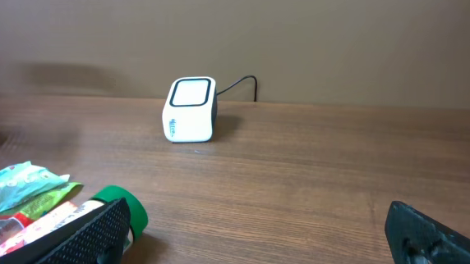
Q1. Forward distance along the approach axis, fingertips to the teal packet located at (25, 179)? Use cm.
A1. Approximately 21.0 cm

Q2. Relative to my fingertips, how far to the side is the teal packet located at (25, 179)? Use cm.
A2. Left 31.0 cm

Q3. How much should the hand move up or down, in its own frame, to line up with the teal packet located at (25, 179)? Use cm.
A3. Down 15.2 cm

